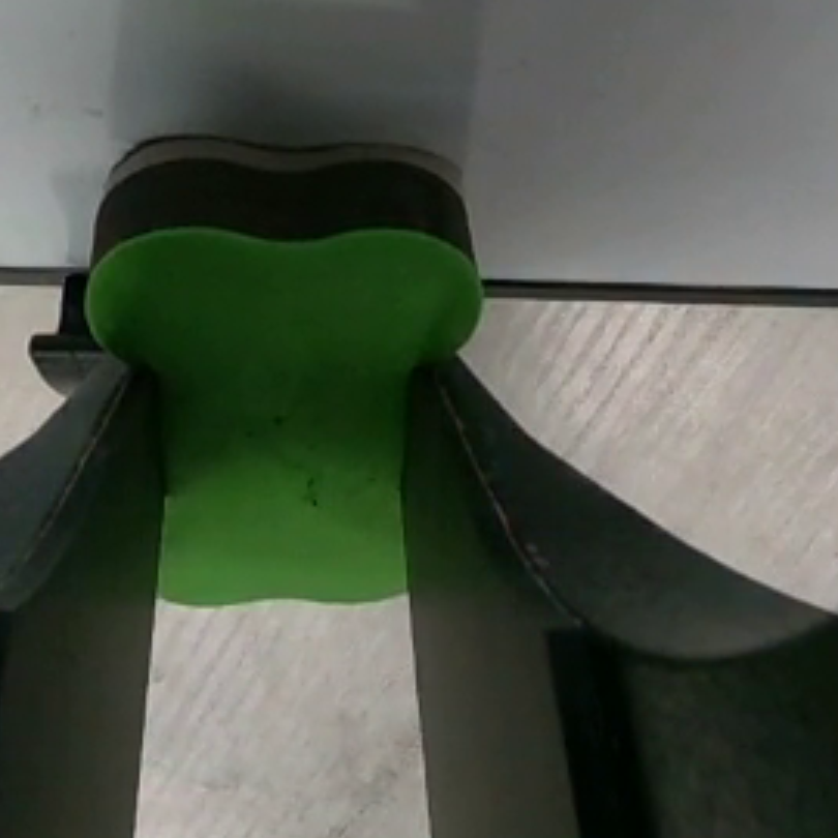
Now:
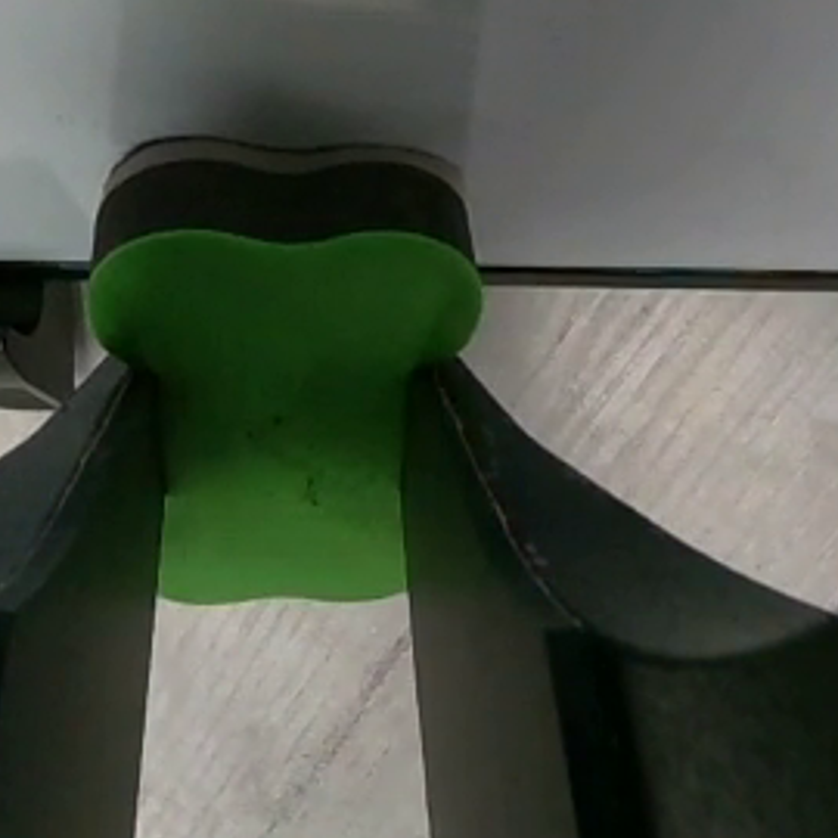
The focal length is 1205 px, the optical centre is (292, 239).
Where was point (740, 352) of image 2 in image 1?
[822, 353]
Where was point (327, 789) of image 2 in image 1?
[415, 772]
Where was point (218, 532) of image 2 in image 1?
moved
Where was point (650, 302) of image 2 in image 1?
[738, 306]
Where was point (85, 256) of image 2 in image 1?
hidden
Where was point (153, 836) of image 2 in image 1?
[247, 820]
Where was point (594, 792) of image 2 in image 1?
on the gripper
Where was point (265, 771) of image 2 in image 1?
[355, 756]
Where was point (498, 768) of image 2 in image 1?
on the gripper
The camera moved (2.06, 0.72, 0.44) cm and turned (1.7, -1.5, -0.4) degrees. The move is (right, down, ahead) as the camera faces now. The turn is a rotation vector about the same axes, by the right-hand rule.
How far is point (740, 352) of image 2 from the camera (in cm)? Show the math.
In image 1: (822, 353)
Lens distortion: small
Corrected for the turn = (822, 353) rotated by (-1.7, 1.5, 0.4) degrees = (861, 395)
Parallax in x = 861 - 740 = 121 px
Pixels from centre = 861 - 292 = 569 px
Depth = (focal length * move right - pixels from centre * move ahead) / parallax = (1205 * 2.06 - 569 * 0.44) / 121 = (2482.3 - 250.36) / 121 = 2231.94 / 121 = 18.4 cm
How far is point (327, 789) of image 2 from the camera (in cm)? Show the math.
In image 1: (415, 772)
Lens distortion: small
Corrected for the turn = (415, 772) rotated by (-1.7, 1.5, 0.4) degrees = (445, 818)
Parallax in x = 445 - 327 = 118 px
Pixels from centre = 445 - 292 = 153 px
Depth = (focal length * move right - pixels from centre * move ahead) / parallax = (1205 * 2.06 - 153 * 0.44) / 118 = (2482.3 - 67.32) / 118 = 2414.98 / 118 = 20.5 cm
